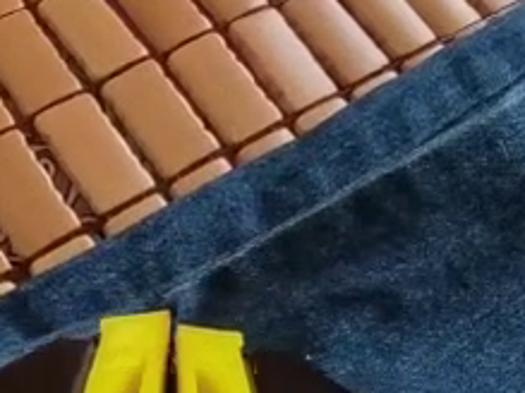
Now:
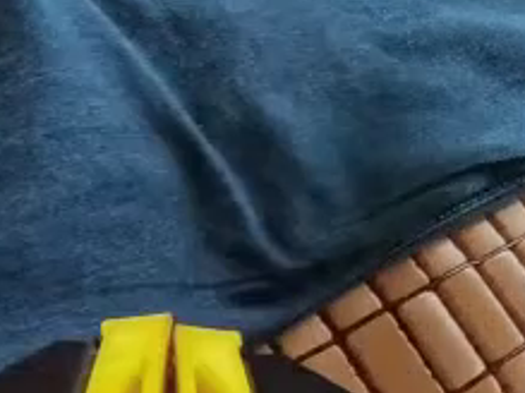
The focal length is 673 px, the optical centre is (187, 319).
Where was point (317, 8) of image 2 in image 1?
out of view
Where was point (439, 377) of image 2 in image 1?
out of view
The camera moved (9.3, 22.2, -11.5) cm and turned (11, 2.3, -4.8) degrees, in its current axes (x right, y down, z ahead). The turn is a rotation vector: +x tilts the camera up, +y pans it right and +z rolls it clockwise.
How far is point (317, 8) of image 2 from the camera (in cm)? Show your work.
Match in image 1: out of view, so can't triangulate
Depth by eye ≈ 30.7 cm
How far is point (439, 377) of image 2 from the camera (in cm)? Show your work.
Match in image 1: out of view, so can't triangulate
Depth by eye ≈ 25.1 cm
